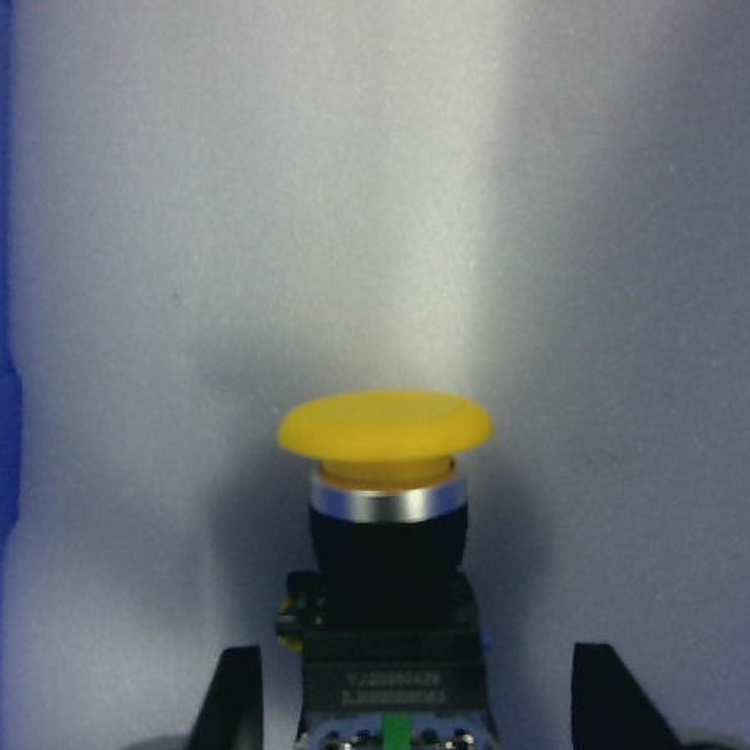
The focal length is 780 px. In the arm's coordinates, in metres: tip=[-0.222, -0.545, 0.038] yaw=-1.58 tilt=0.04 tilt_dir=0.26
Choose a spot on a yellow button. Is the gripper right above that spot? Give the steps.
Yellow button: at (382, 438)
Where the gripper would land: (415, 685)
Gap right in the image ≈ -0.005 m
Gap up in the image ≈ 0.053 m
Image right, in the arm's axes = (cos(yaw), sin(yaw)) = (cos(-1.58), sin(-1.58)) = (-0.009, -1.000)
Image up, in the arm's axes = (-sin(yaw), cos(yaw)) = (1.000, -0.009)
Move = gap right × image right + gap up × image up = -0.005 × (-0.009, -1.000) + 0.053 × (1.000, -0.009) = (0.053, 0.005) m
New position = tip + move = (-0.222, -0.545) + (0.053, 0.005) = (-0.169, -0.540) m
Distance to move = √(0.053² + 0.005²) = 0.053 m
Lined up (within 0.02 m)? 0.053 ≥ 0.02, so no
